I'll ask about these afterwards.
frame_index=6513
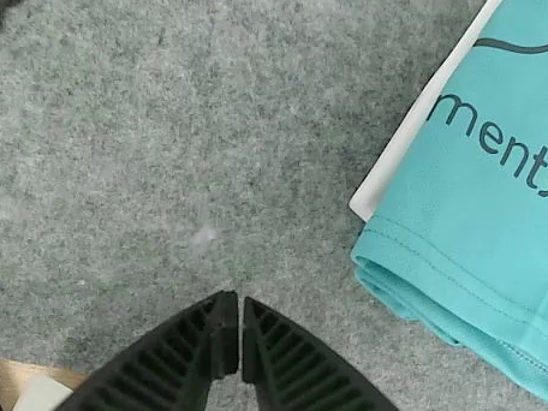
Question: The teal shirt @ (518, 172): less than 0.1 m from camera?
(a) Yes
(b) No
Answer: b

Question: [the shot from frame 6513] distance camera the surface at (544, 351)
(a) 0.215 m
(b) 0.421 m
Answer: a

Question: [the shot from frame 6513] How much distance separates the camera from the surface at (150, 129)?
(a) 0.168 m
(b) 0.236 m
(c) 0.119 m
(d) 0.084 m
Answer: b

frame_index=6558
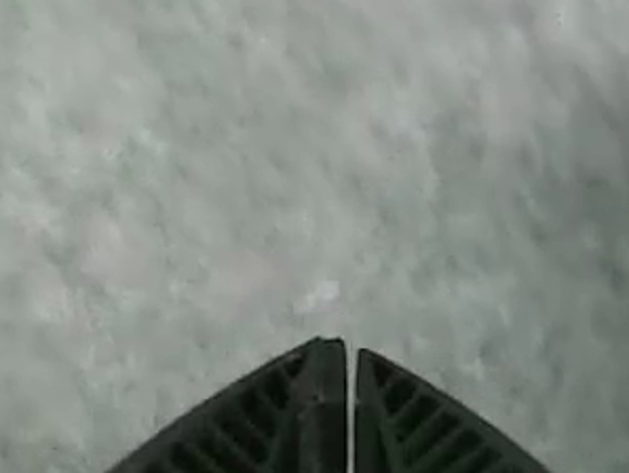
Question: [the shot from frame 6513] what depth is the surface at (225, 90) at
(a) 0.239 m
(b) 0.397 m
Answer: a

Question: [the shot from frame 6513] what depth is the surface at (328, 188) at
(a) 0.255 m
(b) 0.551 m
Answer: a

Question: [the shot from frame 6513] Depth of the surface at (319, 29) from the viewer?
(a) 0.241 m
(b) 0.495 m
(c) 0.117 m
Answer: a

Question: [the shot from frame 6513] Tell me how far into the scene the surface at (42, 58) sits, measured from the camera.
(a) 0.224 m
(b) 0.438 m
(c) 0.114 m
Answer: a

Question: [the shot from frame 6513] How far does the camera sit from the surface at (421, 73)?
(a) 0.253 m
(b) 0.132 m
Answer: a

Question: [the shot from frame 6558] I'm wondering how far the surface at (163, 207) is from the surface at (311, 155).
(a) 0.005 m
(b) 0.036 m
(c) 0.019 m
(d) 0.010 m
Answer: b

